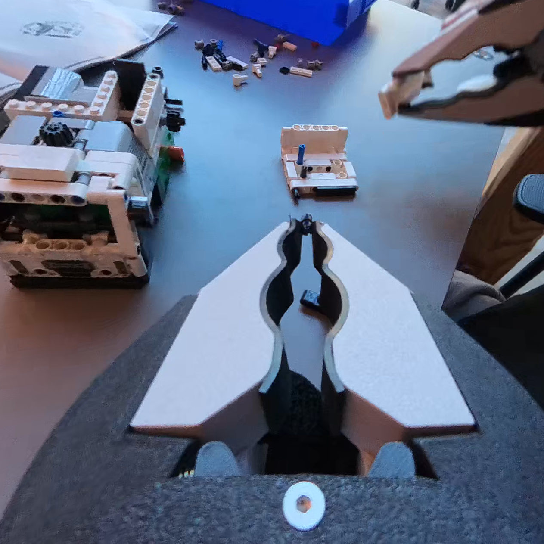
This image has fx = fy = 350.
Determine whether the open instruction booklet near (30, 30) or the small white sub-assembly near (317, 160) is closer to the camera. Answer in a sentence.
The small white sub-assembly sits closer.
Determine whether pixel (486, 452) or pixel (138, 91) is closer to the camera. Answer in a sentence.
Pixel (486, 452) sits closer.
Determine whether pixel (464, 392) or pixel (166, 209) is closer to the camera. Answer in a sentence.
Pixel (464, 392) sits closer.
